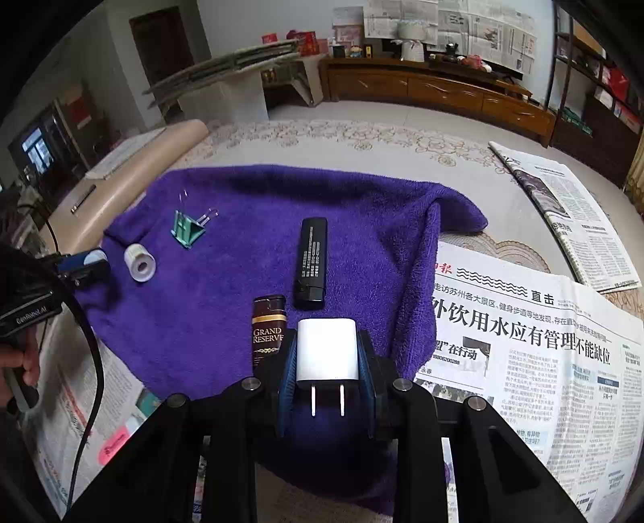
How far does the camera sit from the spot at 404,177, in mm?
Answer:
The depth is 251 millimeters.
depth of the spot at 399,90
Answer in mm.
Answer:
It's roughly 1387 millimeters from the lens.
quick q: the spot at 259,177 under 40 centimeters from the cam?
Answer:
Yep
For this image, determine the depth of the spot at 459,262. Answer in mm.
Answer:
Estimated at 179 millimeters.
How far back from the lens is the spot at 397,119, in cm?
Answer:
It's roughly 132.1 centimeters from the lens.
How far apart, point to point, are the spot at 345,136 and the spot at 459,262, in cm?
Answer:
I'd say 25.3 centimeters.
